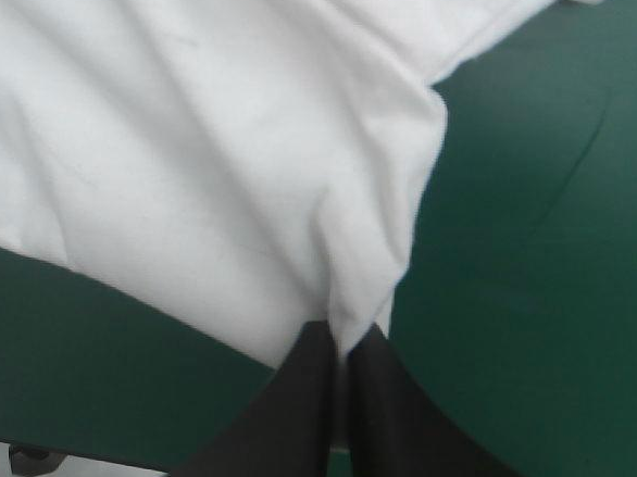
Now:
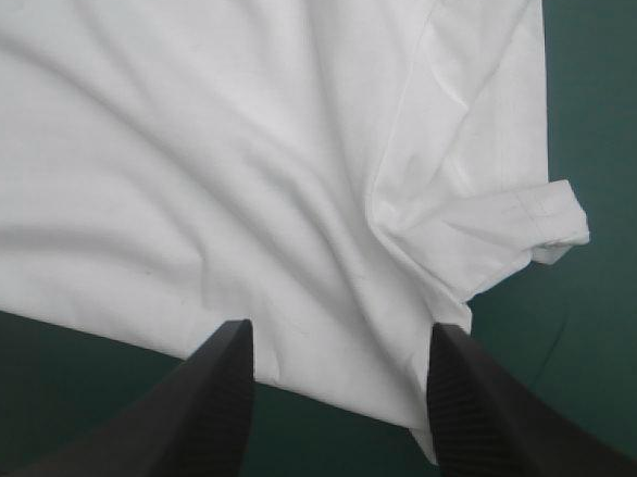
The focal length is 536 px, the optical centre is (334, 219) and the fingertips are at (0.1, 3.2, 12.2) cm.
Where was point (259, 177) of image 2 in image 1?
out of view
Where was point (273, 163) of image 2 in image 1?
out of view
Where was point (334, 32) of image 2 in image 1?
out of view
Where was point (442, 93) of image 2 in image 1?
out of view
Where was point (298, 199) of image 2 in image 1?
out of view
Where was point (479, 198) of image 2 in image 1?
out of view
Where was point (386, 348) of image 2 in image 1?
[258, 201]
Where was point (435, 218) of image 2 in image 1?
out of view
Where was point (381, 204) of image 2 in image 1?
out of view
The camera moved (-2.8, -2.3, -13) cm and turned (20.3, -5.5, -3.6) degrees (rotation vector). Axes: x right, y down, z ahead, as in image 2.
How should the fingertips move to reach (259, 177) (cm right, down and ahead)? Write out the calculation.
Same point in image 1: out of view, so can't triangulate
Estimated depth ≈ 26.9 cm
Right of the camera = (x - centre x) * depth / focal length = (259 - 334) * 26.9 / 536 = -3.8 cm
Down from the camera = (y - centre y) * depth / focal length = (177 - 219) * 26.9 / 536 = -2.1 cm
Offset = (right, down, depth) - fingertips = (-3.8, -2.1, 26.9) - (0.1, 3.2, 12.2) = (-3.9, -5.3, 14.7) cm
Would the fingertips close on that exact spot? no
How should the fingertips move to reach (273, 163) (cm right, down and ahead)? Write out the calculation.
Same point in image 1: out of view, so can't triangulate
Estimated depth ≈ 26.6 cm
Right of the camera = (x - centre x) * depth / focal length = (273 - 334) * 26.6 / 536 = -3.0 cm
Down from the camera = (y - centre y) * depth / focal length = (163 - 219) * 26.6 / 536 = -2.8 cm
Offset = (right, down, depth) - fingertips = (-3.0, -2.8, 26.6) - (0.1, 3.2, 12.2) = (-3.1, -6.0, 14.4) cm
Would the fingertips close on that exact spot? no
